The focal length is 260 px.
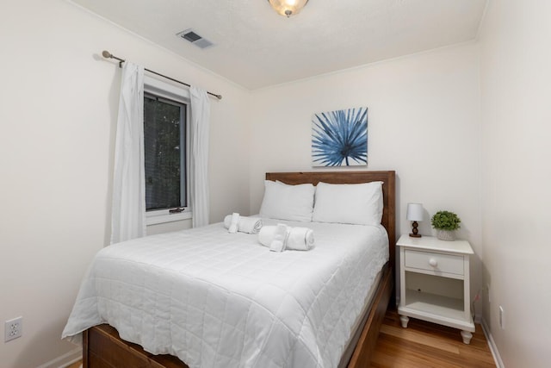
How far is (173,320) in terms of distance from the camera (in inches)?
45.1

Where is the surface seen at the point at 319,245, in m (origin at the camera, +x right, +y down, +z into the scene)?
(0.28, 0.39, 1.66)

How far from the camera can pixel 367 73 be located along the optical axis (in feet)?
9.11

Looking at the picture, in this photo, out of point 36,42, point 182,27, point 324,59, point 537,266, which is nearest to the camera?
point 537,266

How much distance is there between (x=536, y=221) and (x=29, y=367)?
2869 millimetres

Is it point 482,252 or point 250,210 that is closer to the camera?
point 482,252

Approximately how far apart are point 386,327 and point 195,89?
2820 mm

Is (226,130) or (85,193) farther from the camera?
(226,130)

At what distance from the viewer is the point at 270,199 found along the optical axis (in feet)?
9.48

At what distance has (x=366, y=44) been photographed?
237cm

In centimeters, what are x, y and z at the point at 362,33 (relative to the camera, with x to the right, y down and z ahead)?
(73, -126, 218)

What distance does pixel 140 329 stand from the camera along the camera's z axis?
4.10ft

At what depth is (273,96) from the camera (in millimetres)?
3418

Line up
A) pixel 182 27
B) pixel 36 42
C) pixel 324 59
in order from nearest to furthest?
pixel 36 42
pixel 182 27
pixel 324 59

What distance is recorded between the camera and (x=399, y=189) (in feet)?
8.59

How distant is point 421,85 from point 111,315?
3.03 metres

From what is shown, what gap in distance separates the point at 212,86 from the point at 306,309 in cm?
270

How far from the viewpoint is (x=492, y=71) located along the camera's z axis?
186cm

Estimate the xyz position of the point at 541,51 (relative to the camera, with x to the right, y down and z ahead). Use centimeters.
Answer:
(107, -53, 105)

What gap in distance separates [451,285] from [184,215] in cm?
261

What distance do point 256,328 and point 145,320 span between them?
66cm

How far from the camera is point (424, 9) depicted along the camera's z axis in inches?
74.4

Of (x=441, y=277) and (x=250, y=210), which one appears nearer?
(x=441, y=277)
